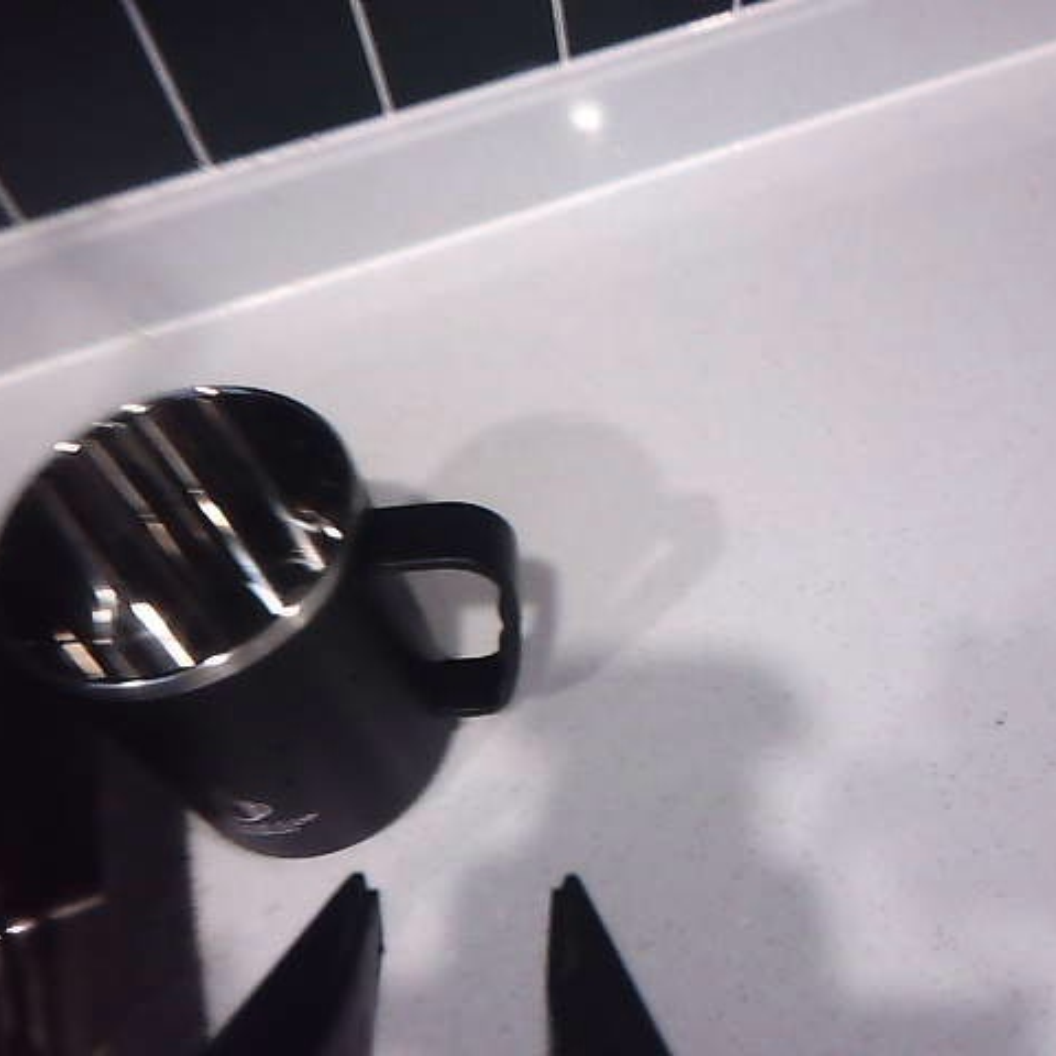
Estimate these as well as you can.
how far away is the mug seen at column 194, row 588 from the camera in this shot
26.7cm
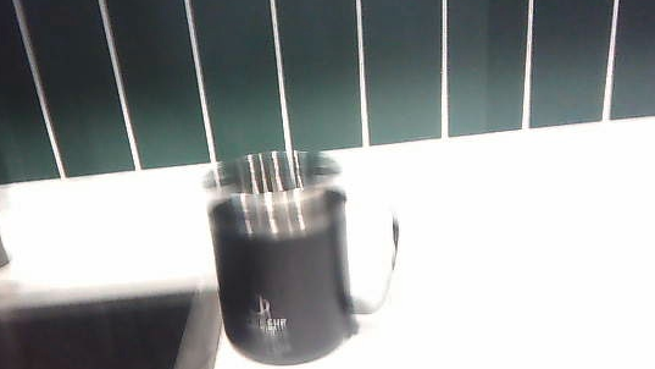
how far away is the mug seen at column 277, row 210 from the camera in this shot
28.8cm
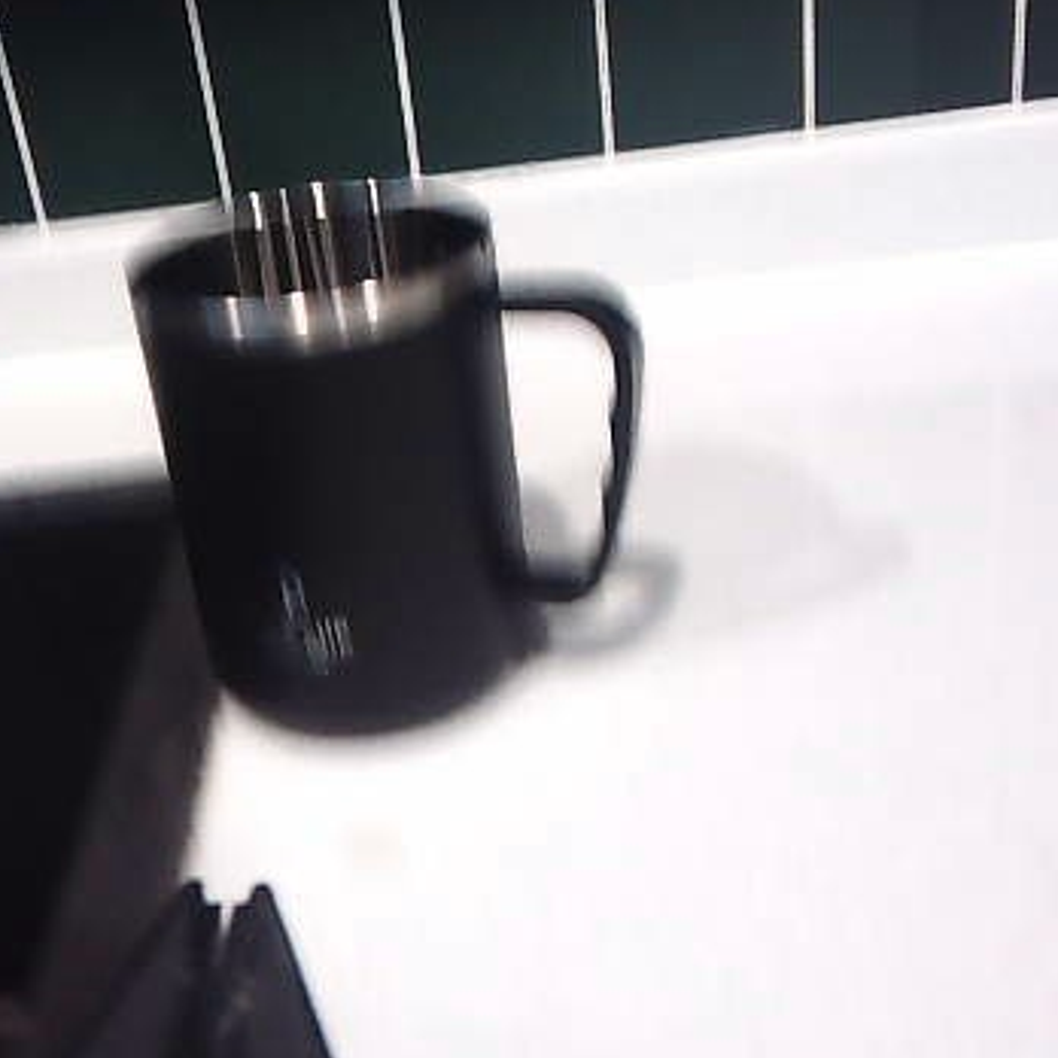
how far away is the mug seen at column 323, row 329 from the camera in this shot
28.7cm
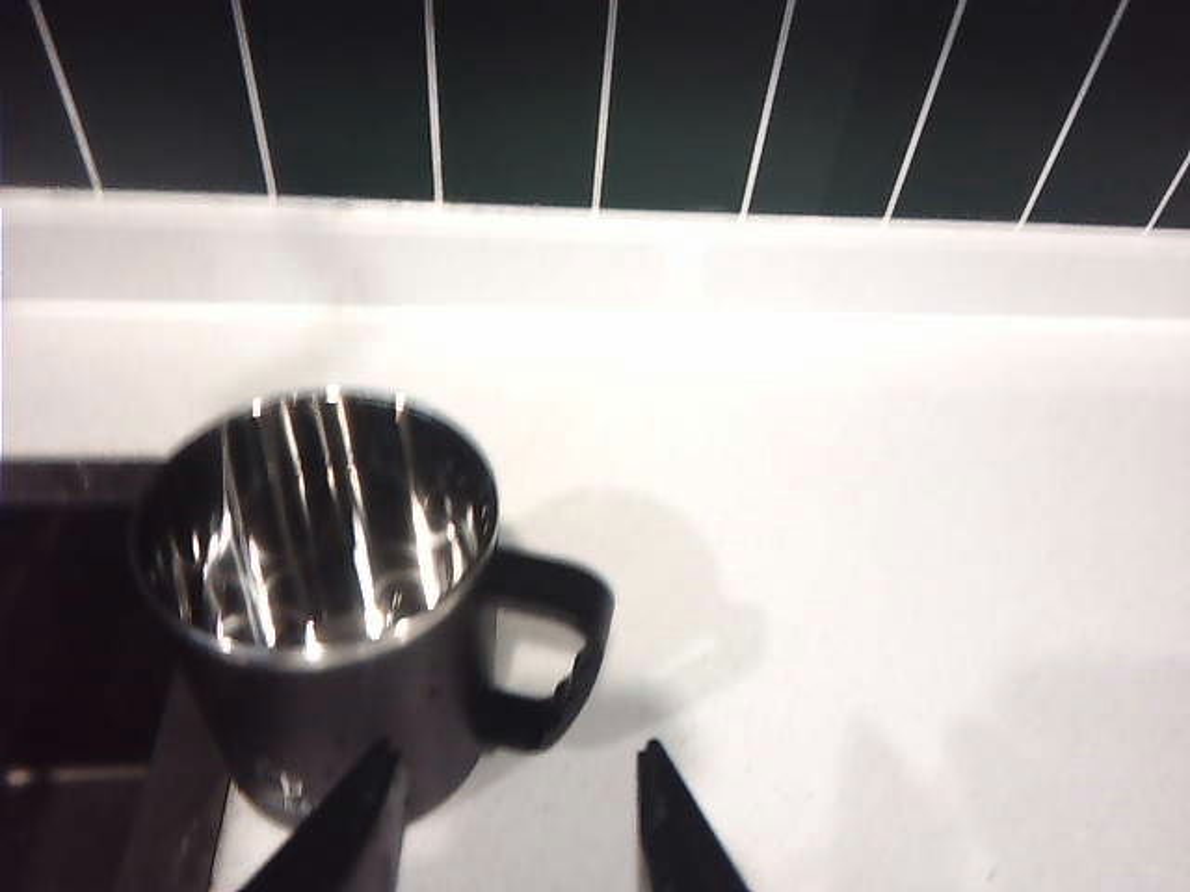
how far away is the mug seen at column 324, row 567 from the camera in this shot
25.1cm
